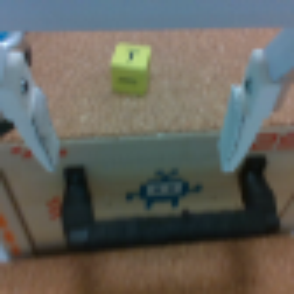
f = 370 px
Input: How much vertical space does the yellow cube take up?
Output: It's 3.5 cm tall.
